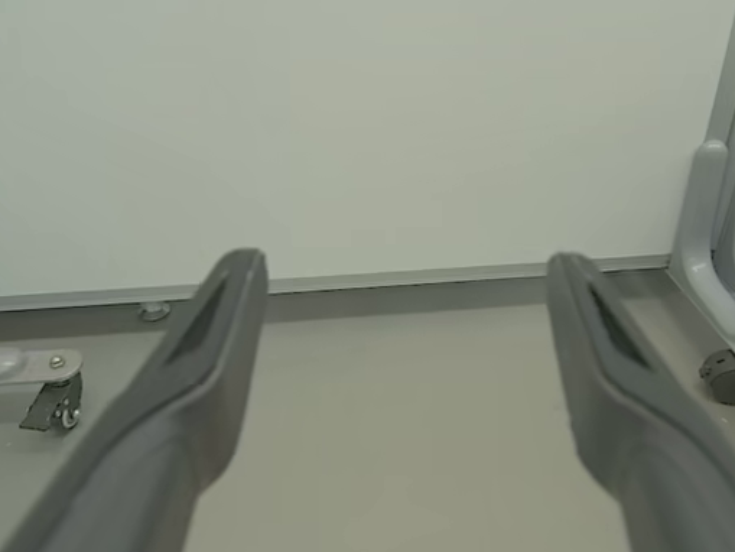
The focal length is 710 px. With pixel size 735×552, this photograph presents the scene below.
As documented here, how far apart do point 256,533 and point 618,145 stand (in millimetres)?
567

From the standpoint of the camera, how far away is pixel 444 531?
2.167ft

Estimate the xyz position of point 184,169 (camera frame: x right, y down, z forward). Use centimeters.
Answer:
(-19.5, -11.5, 76.0)

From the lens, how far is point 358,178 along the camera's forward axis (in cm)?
78.8

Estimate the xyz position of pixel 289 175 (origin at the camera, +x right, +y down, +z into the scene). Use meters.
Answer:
(-0.084, -0.112, 0.777)

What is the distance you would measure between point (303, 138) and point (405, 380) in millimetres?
300

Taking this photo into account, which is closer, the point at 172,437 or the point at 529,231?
the point at 172,437

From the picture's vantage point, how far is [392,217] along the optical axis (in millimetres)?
820

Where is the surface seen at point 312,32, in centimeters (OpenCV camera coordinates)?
(-5.3, -24.3, 69.1)

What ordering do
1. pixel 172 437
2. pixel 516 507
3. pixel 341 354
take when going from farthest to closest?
pixel 341 354
pixel 516 507
pixel 172 437

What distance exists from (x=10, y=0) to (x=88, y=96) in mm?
109

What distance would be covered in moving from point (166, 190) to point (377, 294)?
0.324m

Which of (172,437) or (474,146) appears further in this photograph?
(474,146)

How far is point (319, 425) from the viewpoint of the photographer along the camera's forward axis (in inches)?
30.34

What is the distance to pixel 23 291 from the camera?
824 mm

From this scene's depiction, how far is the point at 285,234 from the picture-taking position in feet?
2.683

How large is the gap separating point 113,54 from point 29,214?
21.0cm

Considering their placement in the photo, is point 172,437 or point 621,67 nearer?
point 172,437

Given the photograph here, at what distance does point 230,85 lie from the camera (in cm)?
71.3

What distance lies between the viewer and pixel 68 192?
29.98 inches

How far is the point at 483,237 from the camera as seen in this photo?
850 millimetres

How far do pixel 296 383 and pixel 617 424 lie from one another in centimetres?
75.9

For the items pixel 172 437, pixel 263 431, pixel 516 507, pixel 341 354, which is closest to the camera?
pixel 172 437
